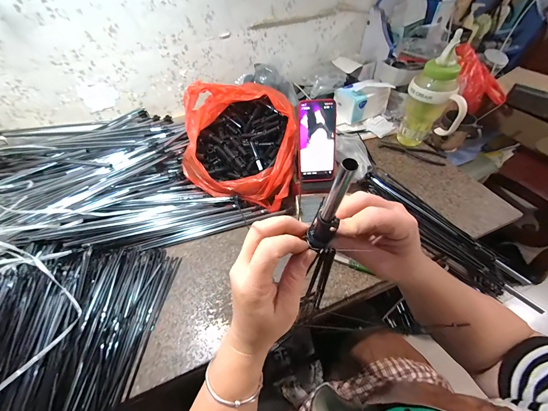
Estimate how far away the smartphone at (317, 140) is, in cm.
51.7
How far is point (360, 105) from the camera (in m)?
0.705
